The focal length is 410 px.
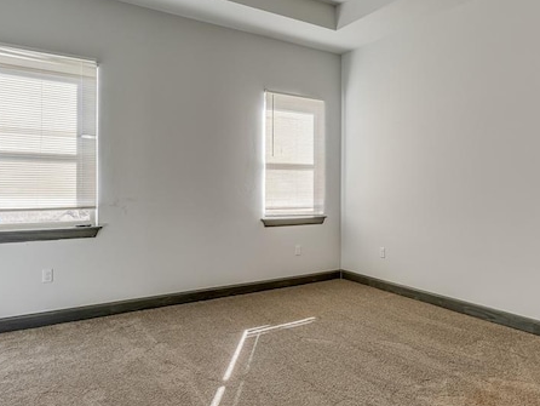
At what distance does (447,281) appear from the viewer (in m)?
3.83

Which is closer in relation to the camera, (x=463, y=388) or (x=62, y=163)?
(x=463, y=388)

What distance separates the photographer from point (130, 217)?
148 inches

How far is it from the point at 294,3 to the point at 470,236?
9.09 feet

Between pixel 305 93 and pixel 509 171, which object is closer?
pixel 509 171

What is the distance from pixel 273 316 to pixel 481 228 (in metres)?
1.99

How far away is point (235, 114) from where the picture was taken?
4.28 m

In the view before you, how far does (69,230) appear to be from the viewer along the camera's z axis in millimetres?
3485

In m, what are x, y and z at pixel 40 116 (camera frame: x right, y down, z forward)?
(-1.84, -0.70, 3.39)

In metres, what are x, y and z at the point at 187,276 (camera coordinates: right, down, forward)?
(-0.80, 0.72, 4.08)

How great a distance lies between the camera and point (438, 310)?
376 centimetres

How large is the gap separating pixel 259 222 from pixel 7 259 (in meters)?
2.26

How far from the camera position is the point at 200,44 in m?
4.06

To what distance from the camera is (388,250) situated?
446cm

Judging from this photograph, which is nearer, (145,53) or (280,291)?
(145,53)

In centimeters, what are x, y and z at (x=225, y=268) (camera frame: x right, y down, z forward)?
(-45, 67, 430)

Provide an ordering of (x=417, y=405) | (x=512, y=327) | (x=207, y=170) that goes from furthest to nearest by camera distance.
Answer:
(x=207, y=170)
(x=512, y=327)
(x=417, y=405)

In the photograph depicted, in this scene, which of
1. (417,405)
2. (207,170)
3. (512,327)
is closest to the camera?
(417,405)

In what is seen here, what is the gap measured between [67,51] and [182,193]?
1.54m

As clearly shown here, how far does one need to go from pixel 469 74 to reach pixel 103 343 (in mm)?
3734

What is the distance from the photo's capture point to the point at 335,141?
5032mm

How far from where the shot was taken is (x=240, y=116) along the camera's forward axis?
4.31 m

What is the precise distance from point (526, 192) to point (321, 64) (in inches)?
108
